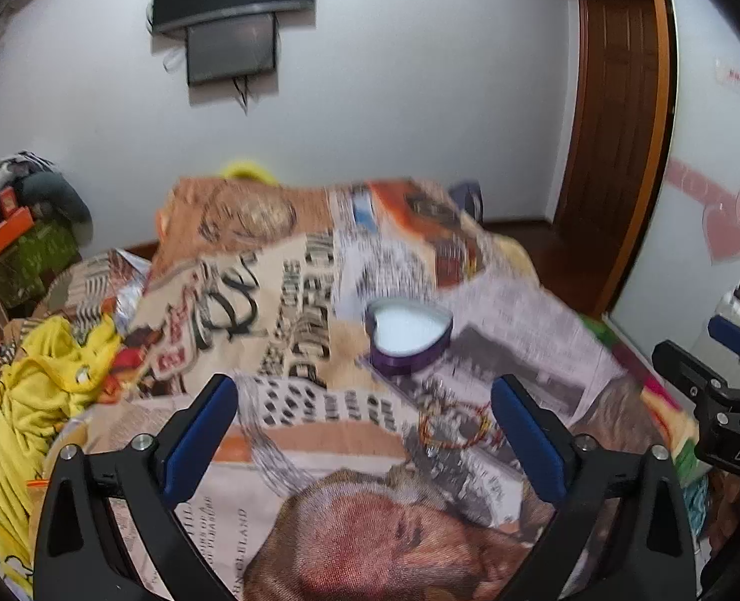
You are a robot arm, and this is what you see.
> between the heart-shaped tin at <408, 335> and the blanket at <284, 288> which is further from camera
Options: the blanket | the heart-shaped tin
the blanket
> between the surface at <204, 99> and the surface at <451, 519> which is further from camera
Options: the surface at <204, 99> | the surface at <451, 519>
the surface at <204, 99>
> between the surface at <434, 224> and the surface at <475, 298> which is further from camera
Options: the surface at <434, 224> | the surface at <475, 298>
the surface at <434, 224>
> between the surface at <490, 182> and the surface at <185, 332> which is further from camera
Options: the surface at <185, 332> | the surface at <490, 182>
the surface at <490, 182>
